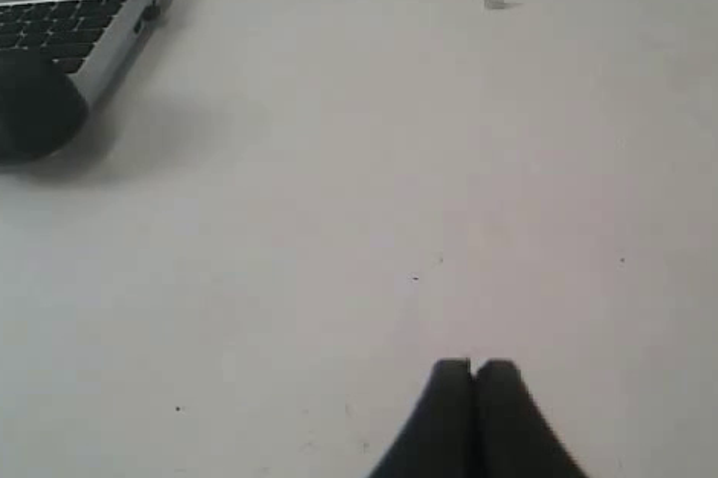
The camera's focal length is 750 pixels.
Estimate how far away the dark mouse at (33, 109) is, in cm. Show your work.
Actual size ≈ 5.6 cm
Endpoints: (33, 52), (33, 159)
Apparent size = 159 − 52 = 107 px
Depth = focal length × actual size / apparent size = 750 × 5.6 / 107 = 39.3 cm
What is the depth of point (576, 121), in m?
0.408
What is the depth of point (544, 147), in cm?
39.3
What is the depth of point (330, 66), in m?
0.474
